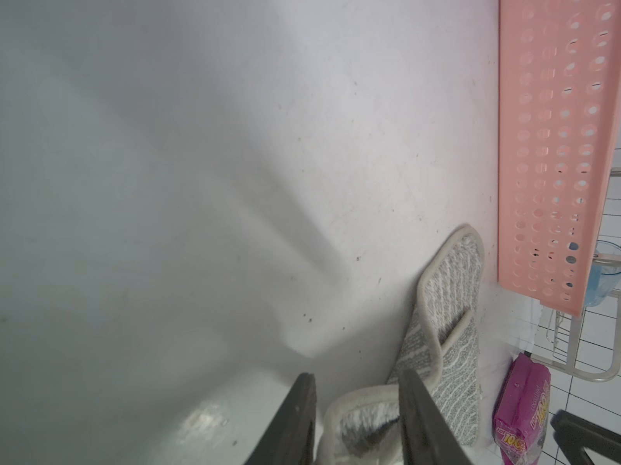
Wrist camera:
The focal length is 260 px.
(1) Of the spot at <498, 376> and the spot at <240, 173>, is the latter farther from the camera? (yes/no)
Solution: No
(2) Quick sanity check: the spot at <207, 322> more than 40 mm out from the camera? (yes/no)
Solution: Yes
(3) The spot at <390, 118> and the spot at <125, 409>: which of them is farther from the lens? Use a full sentence.
Solution: Between the spot at <390, 118> and the spot at <125, 409>, the more distant from the lens is the spot at <390, 118>.
(4) Estimate the camera's range to the spot at <361, 272>. I need it in millimetres. Use a full sentence.
Solution: The distance from the camera to the spot at <361, 272> is 134 mm.
(5) 100 mm — is the spot at <562, 264> closer than that to the camera? (yes/no)
Solution: No
(6) What's the length of the vector from the spot at <361, 272> to the spot at <240, 173>, in millimetres? Use a full sentence.
Solution: The Euclidean distance from the spot at <361, 272> to the spot at <240, 173> measures 77 mm.
(7) Not the pixel distance, the real one: how far is the spot at <390, 118> from the spot at <125, 409>, in millimetres? Use a full sentence.
Solution: Taking depth into account, the spot at <390, 118> and the spot at <125, 409> are 145 mm apart.
